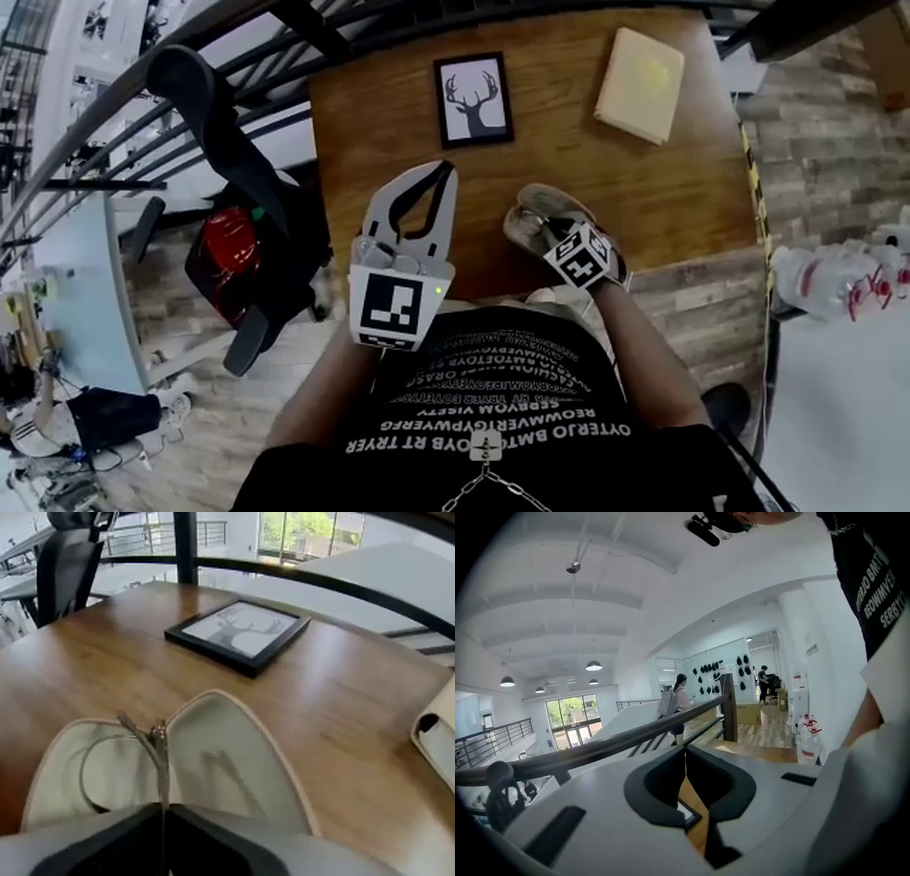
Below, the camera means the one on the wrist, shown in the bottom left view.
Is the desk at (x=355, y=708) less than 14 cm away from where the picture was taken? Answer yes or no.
No.
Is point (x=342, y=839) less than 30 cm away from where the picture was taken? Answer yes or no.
Yes.
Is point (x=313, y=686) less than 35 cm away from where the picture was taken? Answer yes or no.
Yes.
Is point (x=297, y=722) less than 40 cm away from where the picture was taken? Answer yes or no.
Yes.
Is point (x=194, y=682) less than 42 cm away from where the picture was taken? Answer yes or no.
Yes.
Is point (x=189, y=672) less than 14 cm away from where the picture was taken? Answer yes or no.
No.
